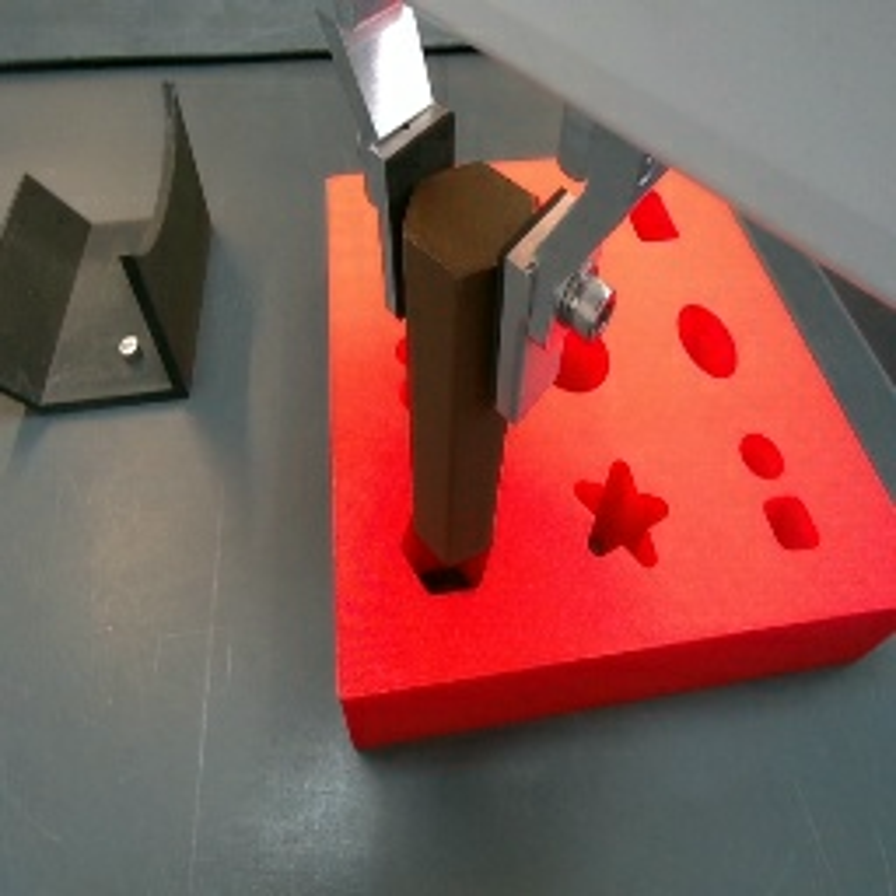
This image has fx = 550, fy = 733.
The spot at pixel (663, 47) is 8 in above the table.
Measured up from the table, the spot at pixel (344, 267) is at 2 in.
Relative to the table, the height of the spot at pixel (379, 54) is 7 in.
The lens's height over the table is 9 in.
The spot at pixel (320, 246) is 0 in above the table.
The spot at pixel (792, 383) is 2 in above the table.
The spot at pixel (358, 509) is 2 in above the table.
